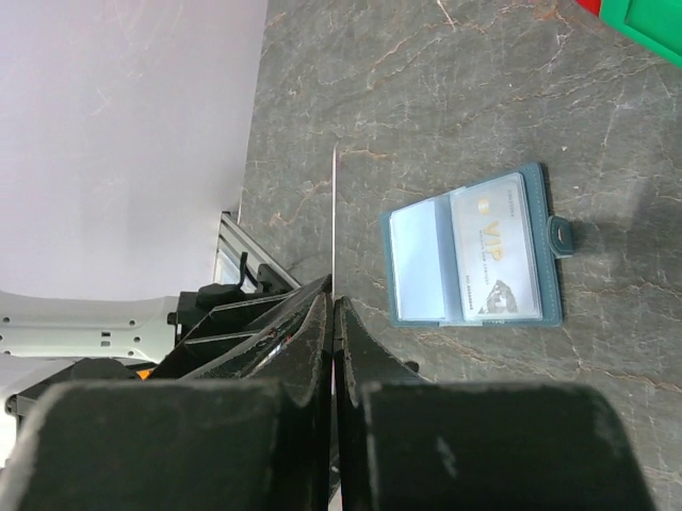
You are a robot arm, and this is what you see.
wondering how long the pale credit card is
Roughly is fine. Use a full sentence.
The maximum extent of the pale credit card is roughly 94 millimeters.

